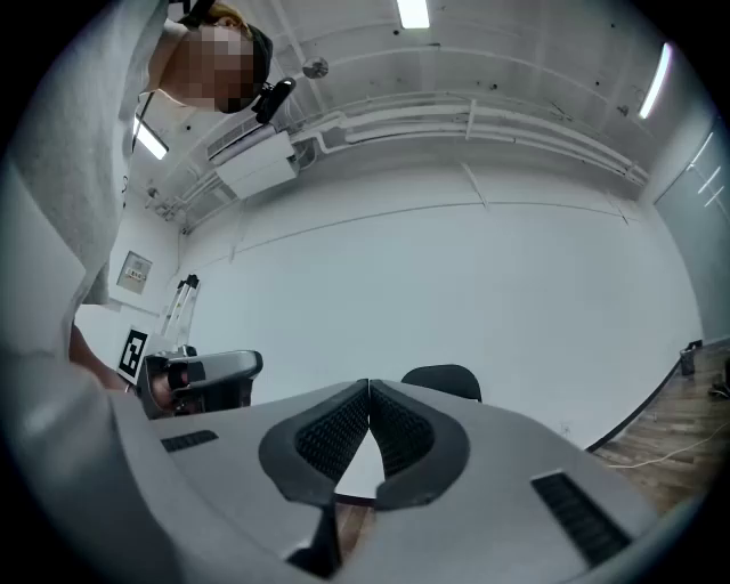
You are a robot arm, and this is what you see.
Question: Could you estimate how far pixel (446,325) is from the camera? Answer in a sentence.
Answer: Pixel (446,325) has a depth from the camera of 95cm.

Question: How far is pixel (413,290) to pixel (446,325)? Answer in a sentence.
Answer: Taking depth into account, pixel (413,290) and pixel (446,325) are 29cm apart.

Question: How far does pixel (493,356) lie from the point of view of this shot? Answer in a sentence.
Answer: Pixel (493,356) lies at roughly 84cm from the camera.

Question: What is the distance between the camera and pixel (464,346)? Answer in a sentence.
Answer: Pixel (464,346) lies at roughly 89cm from the camera.

